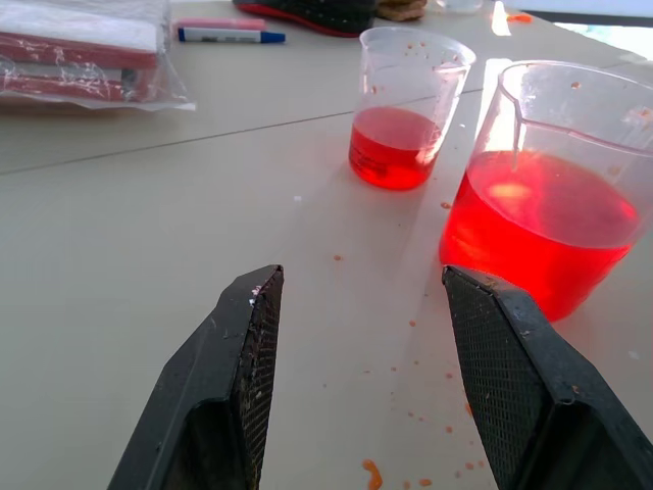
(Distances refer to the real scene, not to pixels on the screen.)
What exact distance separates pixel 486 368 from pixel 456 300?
21 millimetres

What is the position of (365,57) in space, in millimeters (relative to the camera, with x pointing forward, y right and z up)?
(259, 25, 121)

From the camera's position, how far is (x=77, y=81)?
0.29 meters

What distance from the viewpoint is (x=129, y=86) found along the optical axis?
0.30 metres

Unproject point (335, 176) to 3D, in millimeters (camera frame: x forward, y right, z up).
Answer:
(302, 6, 52)

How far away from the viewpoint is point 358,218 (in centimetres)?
27.0

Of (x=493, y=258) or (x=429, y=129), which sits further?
(x=429, y=129)

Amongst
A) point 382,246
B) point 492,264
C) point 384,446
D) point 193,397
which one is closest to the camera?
point 193,397

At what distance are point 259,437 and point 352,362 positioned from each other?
122 mm

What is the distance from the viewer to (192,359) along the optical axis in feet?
0.22

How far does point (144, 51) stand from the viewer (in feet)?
0.99

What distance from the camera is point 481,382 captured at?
8.3cm

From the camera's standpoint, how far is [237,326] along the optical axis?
70mm

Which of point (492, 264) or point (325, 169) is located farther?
point (325, 169)

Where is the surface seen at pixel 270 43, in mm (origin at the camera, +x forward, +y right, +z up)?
(493, -68, 249)

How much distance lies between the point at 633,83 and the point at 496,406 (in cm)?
20.1

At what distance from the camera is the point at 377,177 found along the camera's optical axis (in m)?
0.29

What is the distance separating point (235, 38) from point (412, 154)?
31.5 cm

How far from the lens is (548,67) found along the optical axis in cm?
19.9

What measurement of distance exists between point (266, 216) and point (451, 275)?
0.585 ft

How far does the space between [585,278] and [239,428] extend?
18.8 cm

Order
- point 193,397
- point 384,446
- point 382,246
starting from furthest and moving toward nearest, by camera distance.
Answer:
point 382,246, point 384,446, point 193,397

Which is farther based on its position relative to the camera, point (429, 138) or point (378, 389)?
point (429, 138)
